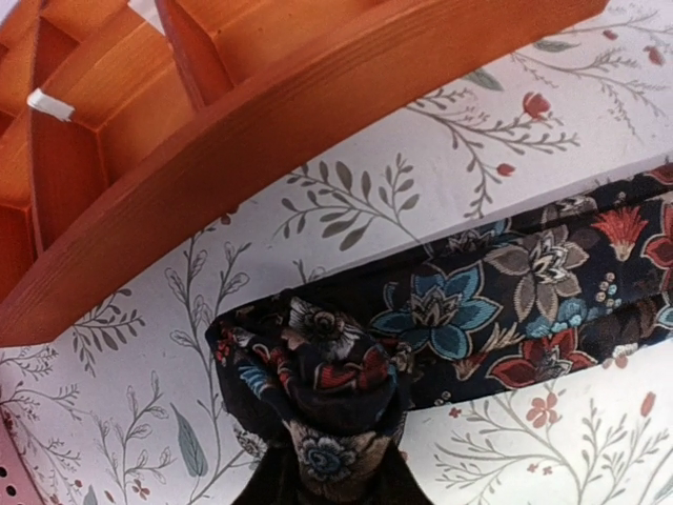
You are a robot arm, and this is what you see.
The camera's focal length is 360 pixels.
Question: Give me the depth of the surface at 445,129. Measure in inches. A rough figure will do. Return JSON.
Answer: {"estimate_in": 5}

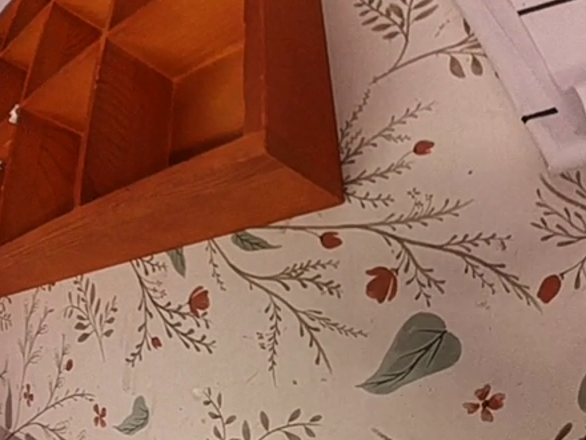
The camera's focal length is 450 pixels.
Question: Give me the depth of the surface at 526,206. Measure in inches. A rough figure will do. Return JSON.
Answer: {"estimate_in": 5}

